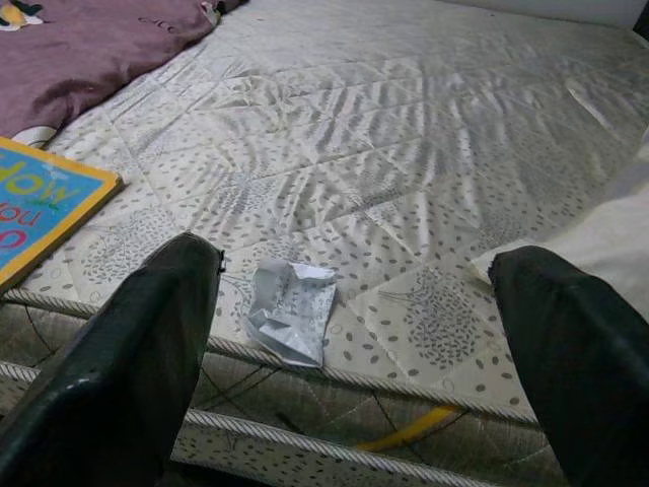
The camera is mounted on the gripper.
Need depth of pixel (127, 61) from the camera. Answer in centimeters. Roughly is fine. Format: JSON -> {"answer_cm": 64}
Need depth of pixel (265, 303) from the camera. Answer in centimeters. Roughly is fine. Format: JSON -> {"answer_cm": 32}
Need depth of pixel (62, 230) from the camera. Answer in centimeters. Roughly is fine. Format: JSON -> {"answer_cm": 38}
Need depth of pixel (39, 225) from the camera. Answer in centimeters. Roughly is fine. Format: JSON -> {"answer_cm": 39}
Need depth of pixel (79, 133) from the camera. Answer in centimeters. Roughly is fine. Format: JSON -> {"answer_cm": 52}
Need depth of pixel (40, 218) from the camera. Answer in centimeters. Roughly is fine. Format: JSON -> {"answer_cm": 39}
